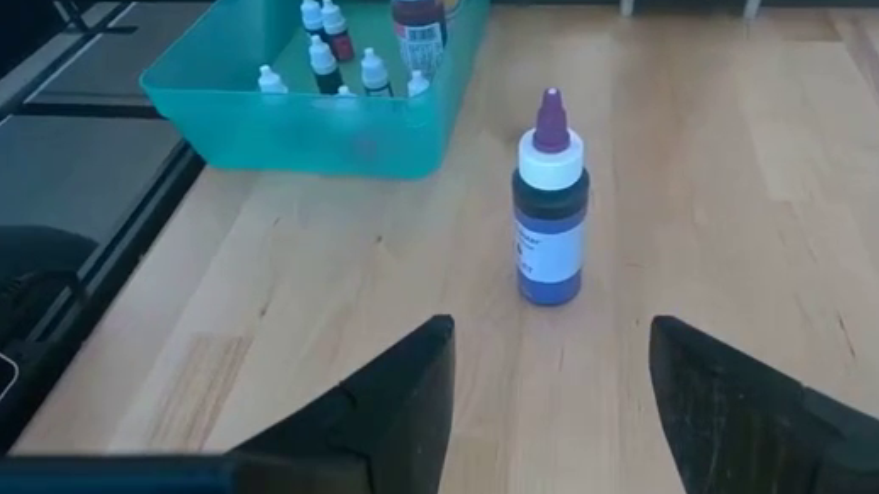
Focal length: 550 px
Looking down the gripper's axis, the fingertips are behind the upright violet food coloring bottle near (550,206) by 5.5 in.
